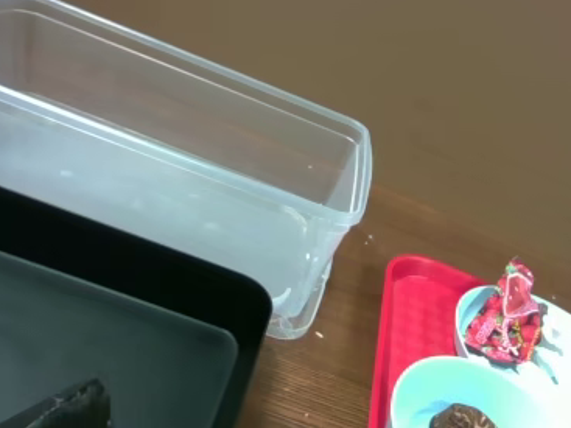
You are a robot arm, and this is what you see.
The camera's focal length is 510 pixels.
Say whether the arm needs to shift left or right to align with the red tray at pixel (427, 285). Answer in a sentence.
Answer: For alignment with the red tray at pixel (427, 285), the direction of travel is right.
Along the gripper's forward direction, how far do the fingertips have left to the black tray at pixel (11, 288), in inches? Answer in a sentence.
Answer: Along the gripper's pointing direction, the black tray at pixel (11, 288) lies ahead of the fingertips by 6.8 in.
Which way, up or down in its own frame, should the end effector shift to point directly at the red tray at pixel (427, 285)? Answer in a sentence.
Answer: In gripper coordinates, pointing straight at the red tray at pixel (427, 285) requires the gripper to move down.
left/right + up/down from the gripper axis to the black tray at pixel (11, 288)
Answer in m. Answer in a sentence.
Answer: In gripper coordinates, pointing the fingers straight at the black tray at pixel (11, 288) calls for a shift of 0.201 m to the left and 0.086 m down.
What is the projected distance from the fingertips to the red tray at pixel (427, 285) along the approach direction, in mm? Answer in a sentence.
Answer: Along the gripper's pointing direction, the red tray at pixel (427, 285) lies ahead of the fingertips by 328 mm.
